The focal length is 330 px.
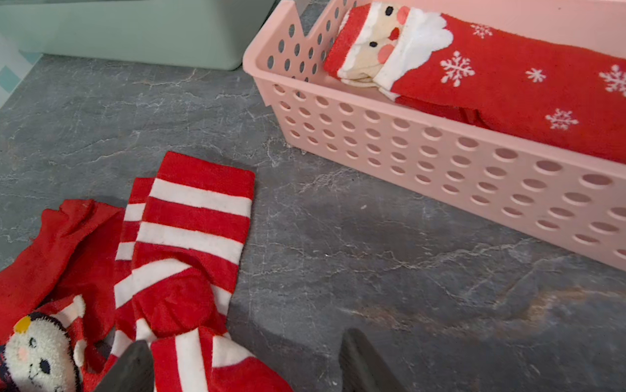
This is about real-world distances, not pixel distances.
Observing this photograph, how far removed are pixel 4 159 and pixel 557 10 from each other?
560 mm

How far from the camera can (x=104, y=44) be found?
0.335 m

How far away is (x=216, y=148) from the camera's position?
28.7cm

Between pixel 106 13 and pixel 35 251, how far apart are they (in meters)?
0.219

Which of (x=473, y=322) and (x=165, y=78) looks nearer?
(x=473, y=322)

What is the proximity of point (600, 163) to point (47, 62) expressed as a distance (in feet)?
1.905

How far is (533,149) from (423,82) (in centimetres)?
11.4

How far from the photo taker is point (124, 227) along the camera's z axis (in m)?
0.245

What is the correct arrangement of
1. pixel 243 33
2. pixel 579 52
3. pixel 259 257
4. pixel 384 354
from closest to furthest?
pixel 384 354 < pixel 259 257 < pixel 579 52 < pixel 243 33

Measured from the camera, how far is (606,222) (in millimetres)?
179

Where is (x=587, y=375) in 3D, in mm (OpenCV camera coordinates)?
(124, 78, 193)

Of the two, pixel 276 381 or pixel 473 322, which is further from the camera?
pixel 473 322

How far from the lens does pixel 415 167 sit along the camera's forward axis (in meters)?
0.213

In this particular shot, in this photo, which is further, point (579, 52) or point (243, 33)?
point (243, 33)

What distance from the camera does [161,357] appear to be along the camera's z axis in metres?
0.187

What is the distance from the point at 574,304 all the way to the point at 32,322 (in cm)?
32.1

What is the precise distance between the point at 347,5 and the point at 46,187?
340 millimetres

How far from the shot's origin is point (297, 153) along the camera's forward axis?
27.3 cm

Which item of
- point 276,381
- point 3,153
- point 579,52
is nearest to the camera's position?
point 276,381

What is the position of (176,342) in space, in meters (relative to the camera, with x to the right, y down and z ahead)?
(-0.081, 0.081, 0.189)

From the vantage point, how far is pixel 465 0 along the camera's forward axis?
1.036 ft

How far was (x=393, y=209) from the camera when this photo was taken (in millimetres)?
241

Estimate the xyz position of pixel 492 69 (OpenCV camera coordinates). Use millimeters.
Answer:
(117, -81, 253)
